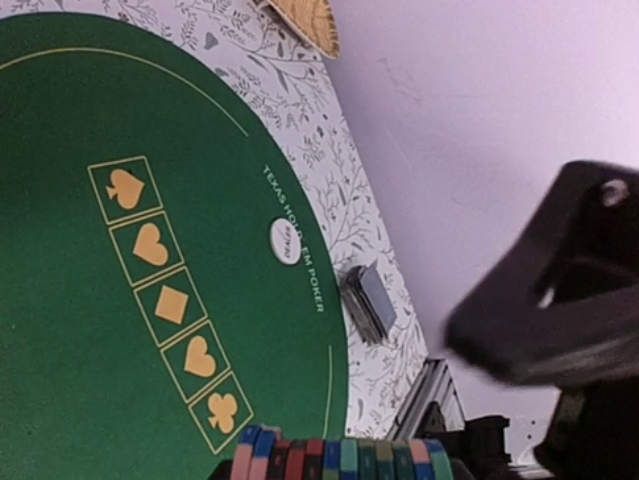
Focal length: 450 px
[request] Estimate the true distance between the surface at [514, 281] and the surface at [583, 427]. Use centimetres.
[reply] 10.3
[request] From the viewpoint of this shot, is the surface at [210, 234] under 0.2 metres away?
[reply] No.
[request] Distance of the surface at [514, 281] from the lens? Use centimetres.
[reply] 6.4
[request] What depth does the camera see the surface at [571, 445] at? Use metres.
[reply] 0.130
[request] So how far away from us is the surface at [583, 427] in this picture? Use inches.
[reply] 4.9
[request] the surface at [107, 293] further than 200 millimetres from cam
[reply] Yes.
